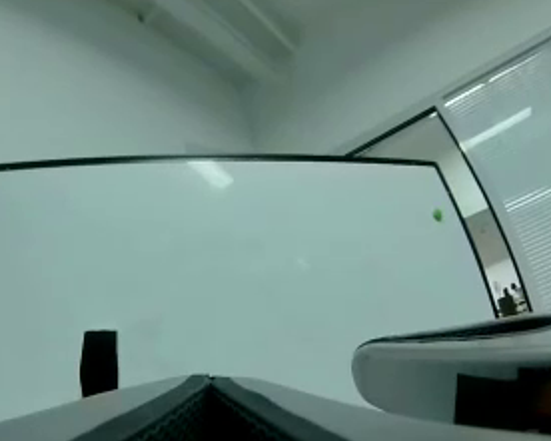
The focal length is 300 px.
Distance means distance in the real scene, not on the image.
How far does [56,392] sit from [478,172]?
2.080 meters

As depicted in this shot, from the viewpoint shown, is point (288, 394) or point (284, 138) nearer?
point (288, 394)

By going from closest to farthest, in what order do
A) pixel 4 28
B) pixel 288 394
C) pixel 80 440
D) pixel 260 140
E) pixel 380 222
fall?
pixel 80 440
pixel 288 394
pixel 380 222
pixel 4 28
pixel 260 140

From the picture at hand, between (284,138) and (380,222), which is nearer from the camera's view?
(380,222)

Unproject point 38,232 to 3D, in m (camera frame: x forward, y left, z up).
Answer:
(0.425, 0.413, -0.019)

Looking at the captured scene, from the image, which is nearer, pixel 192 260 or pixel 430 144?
pixel 192 260

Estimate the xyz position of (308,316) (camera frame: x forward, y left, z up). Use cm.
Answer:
(52.7, -6.2, -16.9)

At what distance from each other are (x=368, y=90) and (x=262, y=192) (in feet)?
6.488

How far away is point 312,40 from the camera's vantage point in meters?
2.515

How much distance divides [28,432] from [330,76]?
8.880ft

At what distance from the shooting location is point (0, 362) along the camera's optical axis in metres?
0.309

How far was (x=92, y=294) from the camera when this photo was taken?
0.416 meters

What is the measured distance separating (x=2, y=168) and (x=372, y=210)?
81.6 cm

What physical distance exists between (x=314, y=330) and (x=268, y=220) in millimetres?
224

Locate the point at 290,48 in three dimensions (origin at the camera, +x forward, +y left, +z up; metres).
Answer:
(2.567, -0.184, 1.546)

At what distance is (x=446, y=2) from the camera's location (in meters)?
1.885

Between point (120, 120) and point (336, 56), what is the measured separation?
184.7cm

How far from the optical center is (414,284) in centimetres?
64.5

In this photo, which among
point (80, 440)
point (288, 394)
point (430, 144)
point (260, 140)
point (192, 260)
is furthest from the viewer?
point (260, 140)

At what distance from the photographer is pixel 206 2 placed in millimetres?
1954

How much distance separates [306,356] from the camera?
0.491m

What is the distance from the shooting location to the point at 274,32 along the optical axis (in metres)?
2.349

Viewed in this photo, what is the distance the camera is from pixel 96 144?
47.92 inches
